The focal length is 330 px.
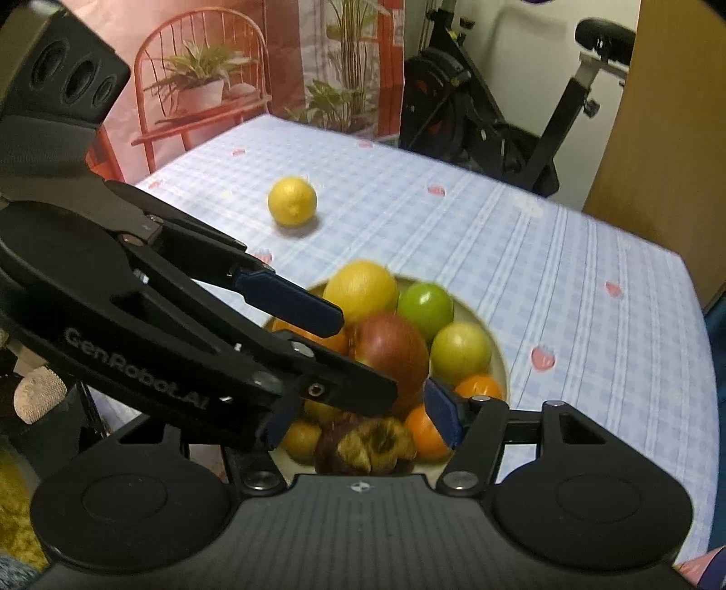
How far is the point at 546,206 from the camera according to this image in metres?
0.365

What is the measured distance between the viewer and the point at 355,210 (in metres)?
0.354

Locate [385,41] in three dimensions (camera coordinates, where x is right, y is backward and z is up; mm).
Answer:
(87, -871, 823)

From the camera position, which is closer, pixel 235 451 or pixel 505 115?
pixel 235 451

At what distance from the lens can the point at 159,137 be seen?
2.562 ft

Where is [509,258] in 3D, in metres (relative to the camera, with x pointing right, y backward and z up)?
(0.143, -0.300, 0.037)

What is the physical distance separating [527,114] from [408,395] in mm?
1206

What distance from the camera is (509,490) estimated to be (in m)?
0.049

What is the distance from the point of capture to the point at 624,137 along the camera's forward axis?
34.1 centimetres

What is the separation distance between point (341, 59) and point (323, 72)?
0.232ft

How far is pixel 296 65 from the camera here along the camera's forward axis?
2.740 ft

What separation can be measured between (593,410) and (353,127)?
1.096m

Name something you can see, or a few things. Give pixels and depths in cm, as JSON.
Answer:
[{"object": "lone lemon", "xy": [291, 201], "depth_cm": 32.4}, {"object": "plate", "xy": [497, 359], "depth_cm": 21.9}]

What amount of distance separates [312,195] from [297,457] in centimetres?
24.8

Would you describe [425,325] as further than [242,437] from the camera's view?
Yes

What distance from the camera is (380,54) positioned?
0.899 meters

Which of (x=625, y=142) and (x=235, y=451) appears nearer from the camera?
(x=235, y=451)

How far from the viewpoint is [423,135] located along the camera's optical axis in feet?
3.778
